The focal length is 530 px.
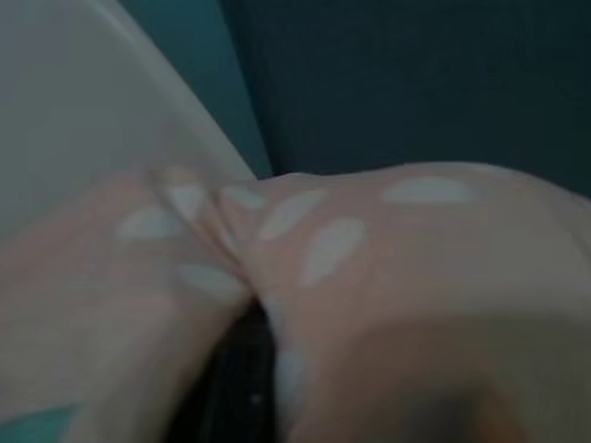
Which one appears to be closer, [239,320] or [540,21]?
[239,320]

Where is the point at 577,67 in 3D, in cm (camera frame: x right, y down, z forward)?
(19.1, -10.5, 35.8)

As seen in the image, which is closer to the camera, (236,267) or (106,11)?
(236,267)

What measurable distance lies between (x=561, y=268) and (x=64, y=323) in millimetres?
70

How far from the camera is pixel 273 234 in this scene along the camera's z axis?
9.4cm

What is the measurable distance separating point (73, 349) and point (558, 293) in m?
0.065

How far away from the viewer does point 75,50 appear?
0.309 metres

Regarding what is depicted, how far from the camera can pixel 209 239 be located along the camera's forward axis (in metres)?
0.098

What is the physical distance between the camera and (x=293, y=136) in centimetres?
33.2

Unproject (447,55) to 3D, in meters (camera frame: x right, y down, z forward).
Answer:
(0.094, -0.103, 0.333)

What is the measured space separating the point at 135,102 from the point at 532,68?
0.252m

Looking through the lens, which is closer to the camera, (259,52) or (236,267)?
(236,267)

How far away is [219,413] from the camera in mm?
67

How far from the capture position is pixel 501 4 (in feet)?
1.076

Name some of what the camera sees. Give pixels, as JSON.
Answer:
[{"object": "cloth", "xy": [425, 331]}]

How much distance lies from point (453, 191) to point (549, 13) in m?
0.310

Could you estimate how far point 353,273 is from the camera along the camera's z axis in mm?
78

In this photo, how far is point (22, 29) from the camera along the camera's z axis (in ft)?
1.013
